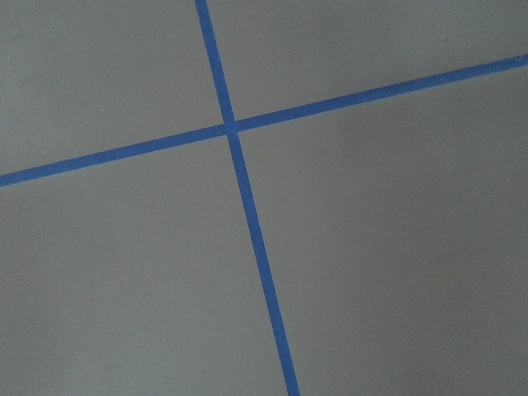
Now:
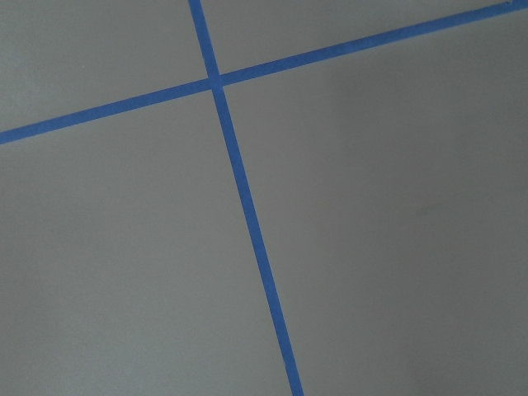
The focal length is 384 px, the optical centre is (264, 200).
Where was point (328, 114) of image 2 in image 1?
[341, 161]
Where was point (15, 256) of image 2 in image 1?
[24, 295]
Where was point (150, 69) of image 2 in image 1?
[167, 114]
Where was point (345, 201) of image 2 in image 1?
[356, 248]
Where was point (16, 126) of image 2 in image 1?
[34, 166]
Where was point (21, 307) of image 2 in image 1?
[26, 346]
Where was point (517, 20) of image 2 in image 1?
out of view
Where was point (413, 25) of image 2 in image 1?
[426, 77]
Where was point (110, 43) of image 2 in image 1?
[130, 88]
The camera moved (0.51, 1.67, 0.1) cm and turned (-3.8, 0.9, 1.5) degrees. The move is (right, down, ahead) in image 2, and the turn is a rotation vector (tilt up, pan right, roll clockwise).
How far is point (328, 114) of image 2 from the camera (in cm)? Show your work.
Same point in image 1: (341, 161)
Lens distortion: small
With the camera's turn undone = (341, 161) rotated by (3.8, -0.9, -1.5) degrees = (334, 133)
Shift in y = 133 - 114 = 19 px
Pixels from centre = 133 - 200 = -67 px
Depth = (focal length * move down - pixels from centre * move ahead) / shift = (384 * 1.67 - (-67) * 0.1) / 19 = (641.28 - (-6.7)) / 19 = 647.98 / 19 = 34.1 cm
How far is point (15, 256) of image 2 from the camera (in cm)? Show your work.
Same point in image 1: (24, 295)
Lens distortion: small
With the camera's turn undone = (24, 295) rotated by (3.8, -0.9, -1.5) degrees = (21, 275)
Shift in y = 275 - 256 = 19 px
Pixels from centre = 275 - 200 = 75 px
Depth = (focal length * move down - pixels from centre * move ahead) / shift = (384 * 1.67 - 75 * 0.1) / 19 = (641.28 - 7.5) / 19 = 633.78 / 19 = 33.4 cm
